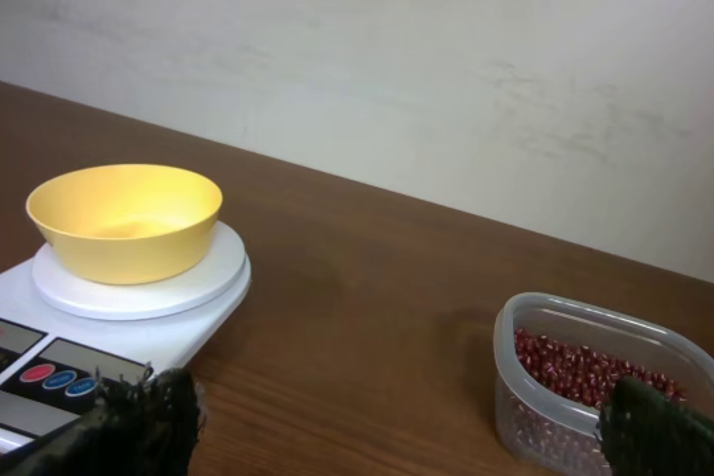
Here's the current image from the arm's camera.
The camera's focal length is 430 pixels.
Input: If the camera turned toward the blue TARE button at pixel (61, 378) and badly overshot, from which edge of the view would the blue TARE button at pixel (61, 378) leave, right or left?
Output: Right
Input: A puck slides from the scale at pixel (73, 325) horizontally toward the right border of the image. Will it go over the image's central vertical line?
Output: Yes
